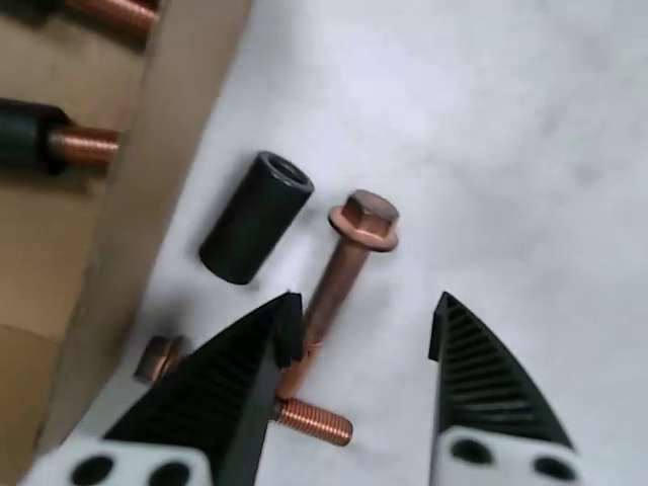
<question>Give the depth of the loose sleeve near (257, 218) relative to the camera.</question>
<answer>I'd estimate 4.9 in.</answer>
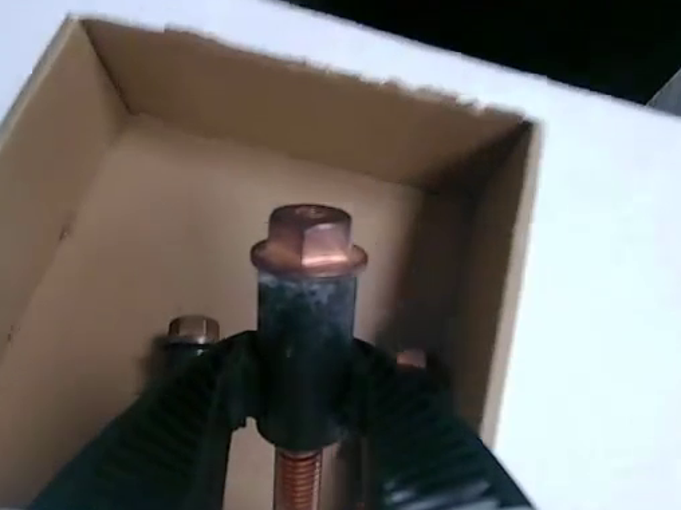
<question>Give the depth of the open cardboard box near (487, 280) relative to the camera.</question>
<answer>I'd estimate 6.9 in.</answer>
